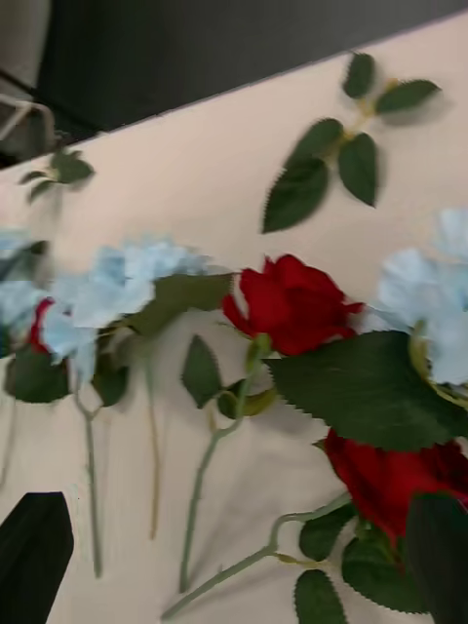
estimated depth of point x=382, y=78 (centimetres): 28.9
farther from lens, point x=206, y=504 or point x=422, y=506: point x=206, y=504
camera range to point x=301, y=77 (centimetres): 34.0
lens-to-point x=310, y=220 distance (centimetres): 31.4
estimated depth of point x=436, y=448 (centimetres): 20.3
